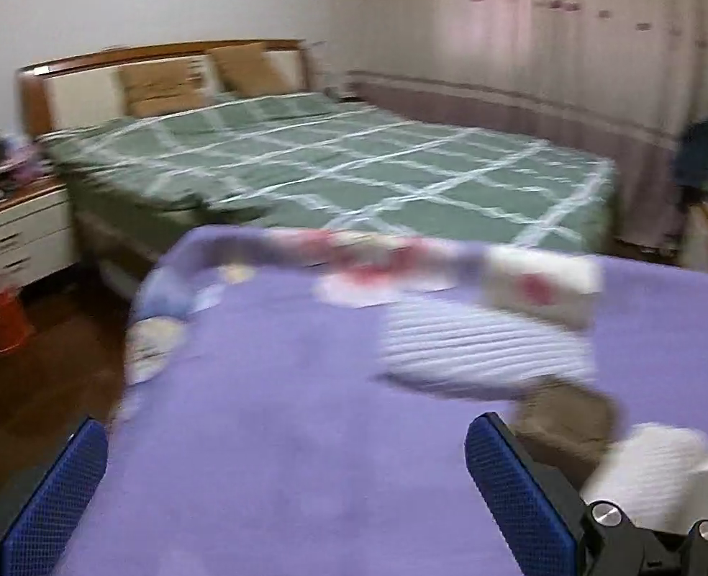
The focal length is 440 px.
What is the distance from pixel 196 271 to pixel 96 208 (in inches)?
51.76

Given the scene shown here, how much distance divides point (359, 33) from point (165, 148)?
2267 millimetres

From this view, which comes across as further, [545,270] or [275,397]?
[545,270]

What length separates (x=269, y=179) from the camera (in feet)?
3.976

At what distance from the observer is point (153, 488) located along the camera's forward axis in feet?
0.586

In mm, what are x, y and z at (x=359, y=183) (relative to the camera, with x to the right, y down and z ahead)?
(19, -286, 1200)

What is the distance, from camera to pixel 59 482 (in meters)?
0.071

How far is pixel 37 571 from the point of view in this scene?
5.5cm

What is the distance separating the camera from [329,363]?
27.3 centimetres

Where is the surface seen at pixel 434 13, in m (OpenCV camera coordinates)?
(0.664, -1.985, 2.754)

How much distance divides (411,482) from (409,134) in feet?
6.409

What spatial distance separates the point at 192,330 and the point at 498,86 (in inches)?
120.42

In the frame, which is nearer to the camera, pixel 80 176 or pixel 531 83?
pixel 80 176

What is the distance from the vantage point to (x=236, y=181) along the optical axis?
117.2 cm

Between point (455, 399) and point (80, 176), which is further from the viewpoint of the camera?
point (80, 176)

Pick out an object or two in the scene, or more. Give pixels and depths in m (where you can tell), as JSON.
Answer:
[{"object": "white wads", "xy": [674, 474]}, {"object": "green checked cover", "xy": [343, 164], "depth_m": 1.396}]

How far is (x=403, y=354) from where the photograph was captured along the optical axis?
10.69 inches

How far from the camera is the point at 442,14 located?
8.935 ft
